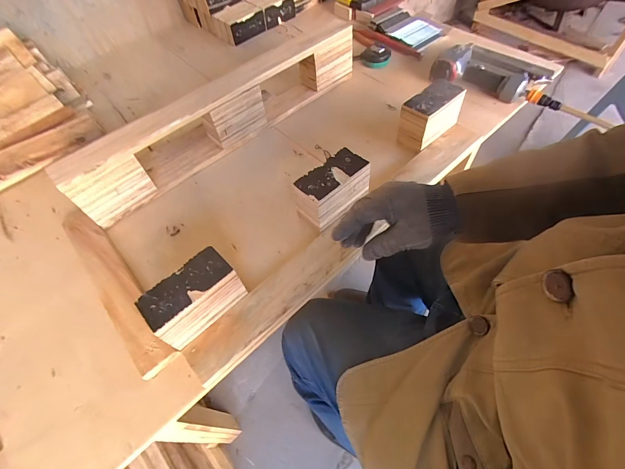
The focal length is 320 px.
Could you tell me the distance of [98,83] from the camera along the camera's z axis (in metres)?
0.83

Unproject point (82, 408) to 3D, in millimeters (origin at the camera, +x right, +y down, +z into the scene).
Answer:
(-302, 228, 417)

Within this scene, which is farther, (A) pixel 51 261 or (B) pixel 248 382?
(B) pixel 248 382

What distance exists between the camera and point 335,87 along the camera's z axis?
0.76m

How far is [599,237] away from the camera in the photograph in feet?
0.71

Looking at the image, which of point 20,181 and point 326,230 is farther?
point 20,181

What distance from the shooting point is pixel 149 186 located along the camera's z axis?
588mm

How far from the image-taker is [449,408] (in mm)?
344

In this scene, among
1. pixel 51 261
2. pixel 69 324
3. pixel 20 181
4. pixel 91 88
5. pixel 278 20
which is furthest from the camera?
pixel 278 20

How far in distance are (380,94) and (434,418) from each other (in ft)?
2.17

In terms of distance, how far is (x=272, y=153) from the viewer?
26.14 inches

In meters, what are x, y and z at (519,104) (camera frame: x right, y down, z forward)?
(0.447, -0.281, 0.686)

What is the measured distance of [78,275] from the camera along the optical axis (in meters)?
0.52

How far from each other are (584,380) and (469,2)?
2.37m

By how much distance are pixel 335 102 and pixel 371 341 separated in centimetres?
52.6

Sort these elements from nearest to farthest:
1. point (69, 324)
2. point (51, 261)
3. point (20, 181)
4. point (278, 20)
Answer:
point (69, 324) → point (51, 261) → point (20, 181) → point (278, 20)

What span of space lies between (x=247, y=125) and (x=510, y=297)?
582 mm

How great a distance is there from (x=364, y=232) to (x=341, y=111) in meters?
0.39

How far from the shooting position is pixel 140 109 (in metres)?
0.77

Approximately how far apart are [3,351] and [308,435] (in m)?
0.75

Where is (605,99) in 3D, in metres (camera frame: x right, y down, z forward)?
(0.899, -0.414, 0.972)

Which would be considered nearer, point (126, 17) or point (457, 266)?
point (457, 266)

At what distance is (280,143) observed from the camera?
2.210 ft
